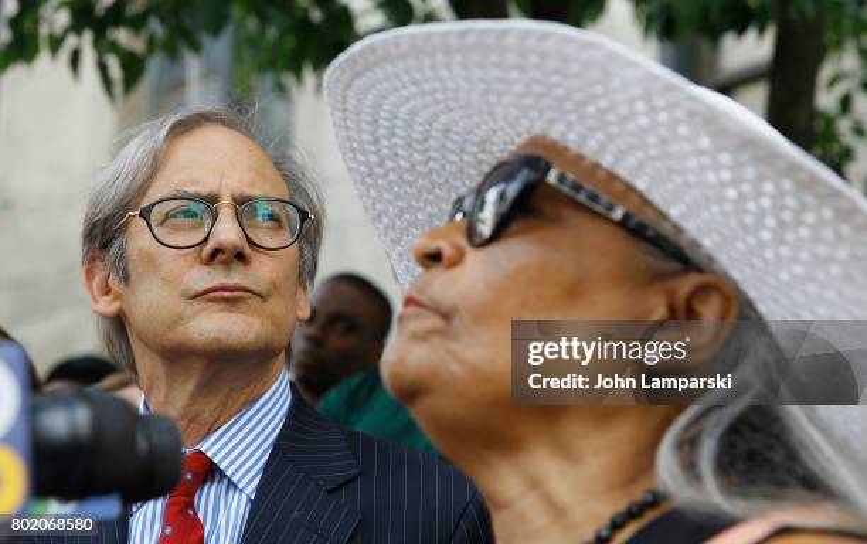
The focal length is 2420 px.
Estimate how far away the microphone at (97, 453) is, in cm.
88.9
